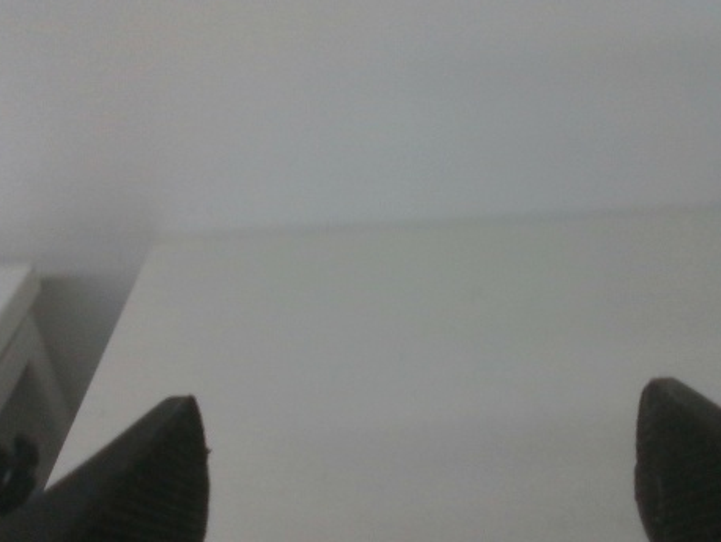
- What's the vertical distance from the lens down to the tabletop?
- It's 34 centimetres up.
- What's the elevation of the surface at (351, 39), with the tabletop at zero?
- Its height is 18 centimetres.
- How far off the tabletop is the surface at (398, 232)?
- It's 0 centimetres up.
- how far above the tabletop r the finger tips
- The drop is 25 centimetres.
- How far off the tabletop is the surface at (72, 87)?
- It's 16 centimetres up.
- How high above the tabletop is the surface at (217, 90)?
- It's 15 centimetres up.
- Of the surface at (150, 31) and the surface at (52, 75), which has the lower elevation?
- It's the surface at (52, 75).
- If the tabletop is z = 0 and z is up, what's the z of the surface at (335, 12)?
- Its height is 21 centimetres.
